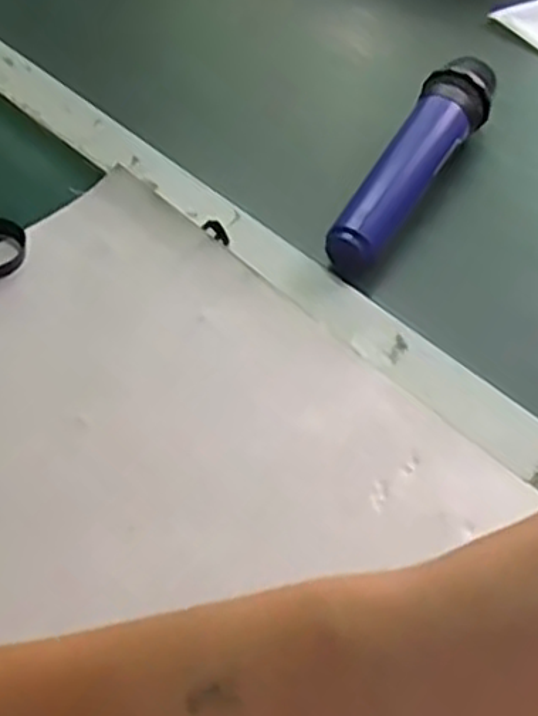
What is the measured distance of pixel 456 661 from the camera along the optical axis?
8.13 inches

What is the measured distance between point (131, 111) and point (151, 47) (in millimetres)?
78

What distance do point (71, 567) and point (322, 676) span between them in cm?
20.3

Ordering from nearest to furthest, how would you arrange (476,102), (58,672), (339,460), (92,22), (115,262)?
(58,672) → (339,460) → (115,262) → (476,102) → (92,22)

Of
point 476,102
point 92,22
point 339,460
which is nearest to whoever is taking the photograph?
point 339,460

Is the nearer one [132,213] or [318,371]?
[318,371]

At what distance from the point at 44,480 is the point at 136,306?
0.118 meters

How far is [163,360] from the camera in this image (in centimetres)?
47.4

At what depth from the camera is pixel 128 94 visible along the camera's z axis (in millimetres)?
1023

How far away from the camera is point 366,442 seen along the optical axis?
1.441 ft

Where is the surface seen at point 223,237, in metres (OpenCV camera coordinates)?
(-0.027, -0.071, 0.524)

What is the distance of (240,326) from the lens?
48.3cm

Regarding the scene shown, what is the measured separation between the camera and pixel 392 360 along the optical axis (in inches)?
18.60

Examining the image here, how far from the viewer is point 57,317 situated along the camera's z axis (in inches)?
19.24

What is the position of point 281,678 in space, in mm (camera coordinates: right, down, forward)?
(3, 77, 228)

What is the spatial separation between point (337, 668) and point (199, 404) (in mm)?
248

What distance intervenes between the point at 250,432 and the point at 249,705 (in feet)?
0.724

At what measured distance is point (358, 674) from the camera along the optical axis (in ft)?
0.718

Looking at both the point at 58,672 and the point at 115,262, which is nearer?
the point at 58,672

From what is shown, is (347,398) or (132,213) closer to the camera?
(347,398)

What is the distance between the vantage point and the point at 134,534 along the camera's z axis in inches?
16.26

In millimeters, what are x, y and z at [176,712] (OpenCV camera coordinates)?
(-23, 89, 240)

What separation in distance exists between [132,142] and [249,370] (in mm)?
209
